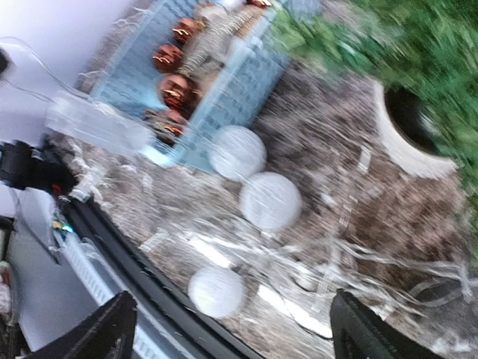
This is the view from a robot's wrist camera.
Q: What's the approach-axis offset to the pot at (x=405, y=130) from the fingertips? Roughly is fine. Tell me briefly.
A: About 98 mm, forward only.
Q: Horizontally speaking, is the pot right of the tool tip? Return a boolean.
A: True
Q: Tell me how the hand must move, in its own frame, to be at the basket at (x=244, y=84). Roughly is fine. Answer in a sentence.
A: Shift 11 mm to the right, 69 mm up and 188 mm forward.
